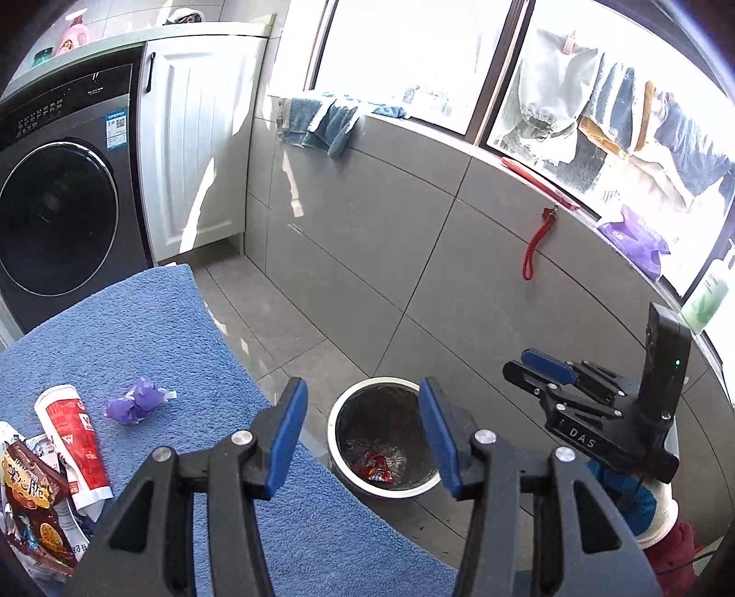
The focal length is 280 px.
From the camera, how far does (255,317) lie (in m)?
0.929

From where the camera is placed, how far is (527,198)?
0.369 metres

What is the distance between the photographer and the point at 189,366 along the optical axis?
25.8 centimetres

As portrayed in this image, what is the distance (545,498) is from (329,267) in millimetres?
767

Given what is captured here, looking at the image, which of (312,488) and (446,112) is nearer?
(312,488)

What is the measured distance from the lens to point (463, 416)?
8.7 centimetres

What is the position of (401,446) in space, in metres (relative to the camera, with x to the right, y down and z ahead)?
(0.090, 0.327, 0.618)

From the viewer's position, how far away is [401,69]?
1.717ft

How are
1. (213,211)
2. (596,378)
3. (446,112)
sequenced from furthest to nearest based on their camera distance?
(213,211) → (446,112) → (596,378)

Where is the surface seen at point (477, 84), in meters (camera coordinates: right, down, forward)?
(0.248, -0.494, 0.433)

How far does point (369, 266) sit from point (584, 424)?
0.591 meters

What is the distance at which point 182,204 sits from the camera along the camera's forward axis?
771 millimetres

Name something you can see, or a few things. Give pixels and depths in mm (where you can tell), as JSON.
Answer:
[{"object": "blue towel", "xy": [137, 331], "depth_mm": 262}, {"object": "round white-rimmed trash bin", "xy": [338, 415], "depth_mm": 481}, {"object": "crumpled purple wrapper", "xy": [136, 404], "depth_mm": 187}, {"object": "red wrapper", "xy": [377, 465], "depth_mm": 587}, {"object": "brown snack bag", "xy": [32, 495]}, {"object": "red-and-white packet", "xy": [74, 441]}]

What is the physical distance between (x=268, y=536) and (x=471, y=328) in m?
0.508

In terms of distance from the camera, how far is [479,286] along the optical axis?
0.498 m

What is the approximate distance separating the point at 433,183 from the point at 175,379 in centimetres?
50.4

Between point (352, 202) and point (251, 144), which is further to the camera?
point (251, 144)

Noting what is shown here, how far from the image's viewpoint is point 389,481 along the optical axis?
56.5 cm
